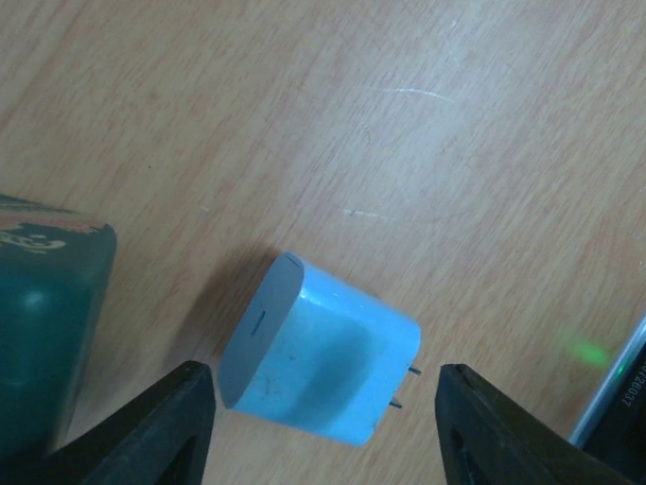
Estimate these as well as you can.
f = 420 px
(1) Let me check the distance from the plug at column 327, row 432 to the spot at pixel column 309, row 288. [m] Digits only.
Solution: 0.042
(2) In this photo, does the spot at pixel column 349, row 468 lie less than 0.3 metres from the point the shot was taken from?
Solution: yes
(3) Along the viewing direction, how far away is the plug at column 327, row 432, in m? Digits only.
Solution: 0.113
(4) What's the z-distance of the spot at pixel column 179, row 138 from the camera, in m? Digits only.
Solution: 0.110
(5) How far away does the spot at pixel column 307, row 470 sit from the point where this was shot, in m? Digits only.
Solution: 0.147
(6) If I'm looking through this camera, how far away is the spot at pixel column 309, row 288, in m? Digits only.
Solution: 0.103
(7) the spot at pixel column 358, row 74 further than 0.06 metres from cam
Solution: yes
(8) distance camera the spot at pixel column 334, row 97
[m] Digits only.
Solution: 0.123
